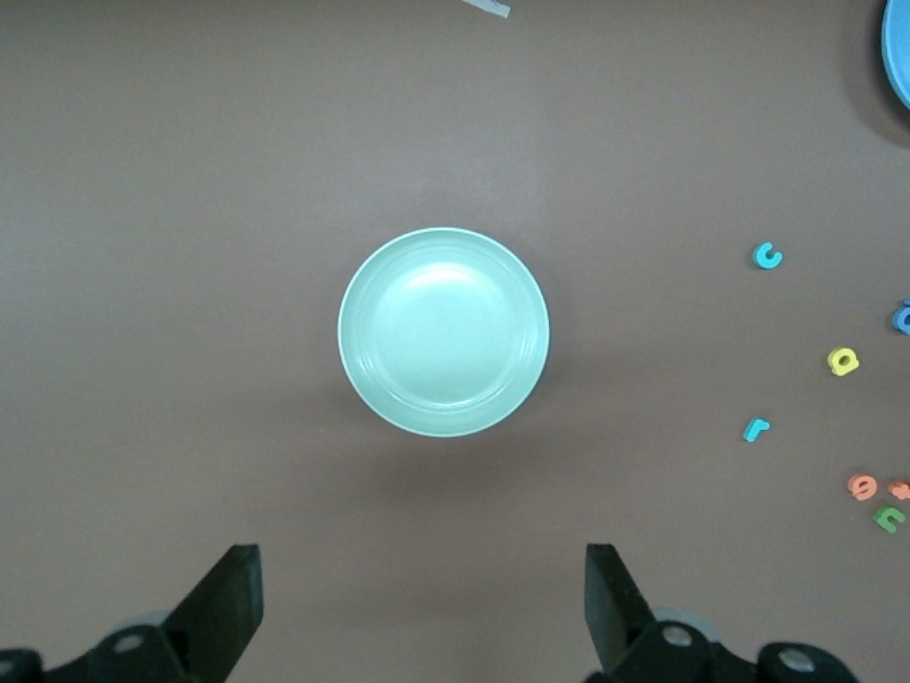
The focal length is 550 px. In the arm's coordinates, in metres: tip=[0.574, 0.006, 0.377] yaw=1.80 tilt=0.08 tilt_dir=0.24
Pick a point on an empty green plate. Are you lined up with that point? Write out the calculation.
Empty green plate: at (444, 332)
Going straight down, the gripper lands at: (448, 348)
Offset right in the picture: about -0.003 m
Offset up in the picture: about 0.016 m
Picture right, in the arm's axes = (cos(yaw), sin(yaw)) = (cos(1.80), sin(1.80)) = (-0.227, 0.974)
Picture up, in the arm's axes = (-sin(yaw), cos(yaw)) = (-0.974, -0.227)
Move = offset right * picture right + offset up * picture up = -0.003 * (-0.227, 0.974) + 0.016 * (-0.974, -0.227) = (-0.015, -0.007) m
Goal = tip + move = (0.574, 0.006) + (-0.015, -0.007) = (0.559, -0.001) m
Distance to move = sqrt((-0.015)^2 + (-0.007)^2) = 0.017 m
Lined up (within 0.02 m)? 0.017 < 0.02, so yes
